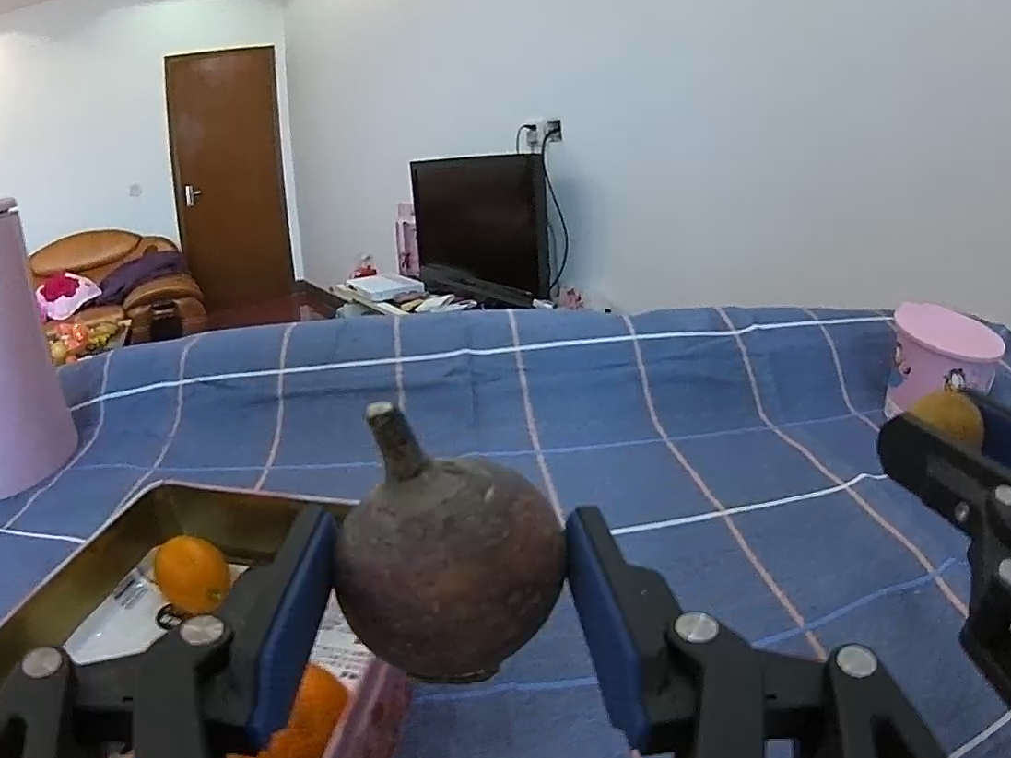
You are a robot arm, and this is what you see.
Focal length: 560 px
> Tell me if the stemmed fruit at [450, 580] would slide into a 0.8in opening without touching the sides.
No.
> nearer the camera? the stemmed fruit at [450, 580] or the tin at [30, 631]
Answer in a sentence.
The stemmed fruit at [450, 580] and the tin at [30, 631] differ in depth, and the closer of them is the stemmed fruit.
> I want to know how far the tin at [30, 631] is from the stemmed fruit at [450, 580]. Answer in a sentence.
In the real scene, the tin at [30, 631] and the stemmed fruit at [450, 580] are separated by 7.8in, point to point.
